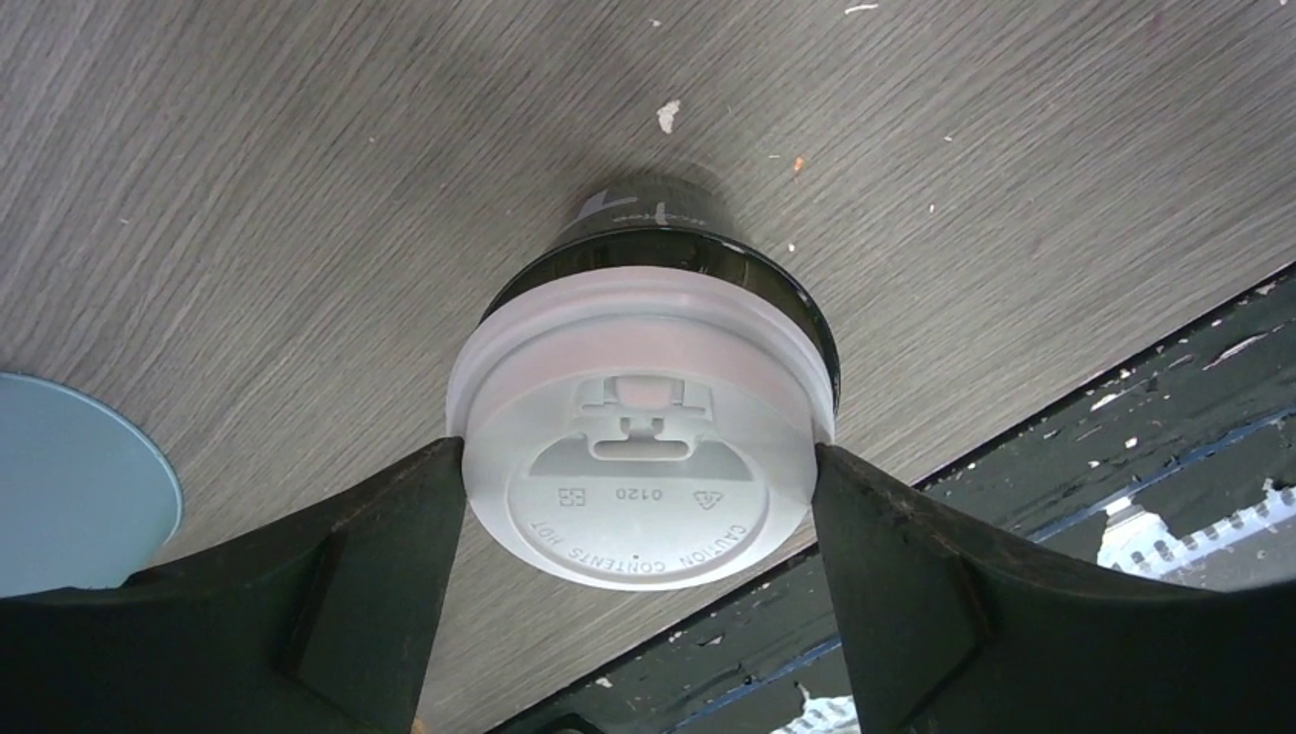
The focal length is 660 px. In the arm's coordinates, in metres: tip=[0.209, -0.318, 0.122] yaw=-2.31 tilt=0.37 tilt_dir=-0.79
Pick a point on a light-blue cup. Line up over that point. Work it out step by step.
Light-blue cup: pixel (92, 500)
Spot straight below the gripper: (637, 450)
Error right in the image ≈ -0.209 m
Error up in the image ≈ -0.076 m
Image right, in the arm's axes = (cos(yaw), sin(yaw)) = (cos(-2.31), sin(-2.31)) = (-0.674, -0.739)
Image up, in the arm's axes = (-sin(yaw), cos(yaw)) = (0.739, -0.674)
Move = error right × image right + error up × image up = -0.209 × (-0.674, -0.739) + (-0.076) × (0.739, -0.674) = (0.085, 0.206) m
Target = tip + move = (0.209, -0.318) + (0.085, 0.206) = (0.294, -0.112) m
Length of the move = √(0.085² + 0.206²) = 0.223 m
Already lined up (within 0.02 m)? 0.223 ≥ 0.02, so no
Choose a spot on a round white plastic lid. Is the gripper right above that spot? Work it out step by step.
Round white plastic lid: pixel (641, 396)
Spot straight below the gripper: (637, 450)
Error right in the image ≈ 0.001 m
Error up in the image ≈ 0.024 m
Image right, in the arm's axes = (cos(yaw), sin(yaw)) = (cos(-2.31), sin(-2.31)) = (-0.674, -0.739)
Image up, in the arm's axes = (-sin(yaw), cos(yaw)) = (0.739, -0.674)
Move = error right × image right + error up × image up = 0.001 × (-0.674, -0.739) + 0.024 × (0.739, -0.674) = (0.017, -0.017) m
Target = tip + move = (0.209, -0.318) + (0.017, -0.017) = (0.226, -0.335) m
Length of the move = √(0.017² + (-0.017)²) = 0.024 m
Lined up (within 0.02 m)? 0.024 ≥ 0.02, so no
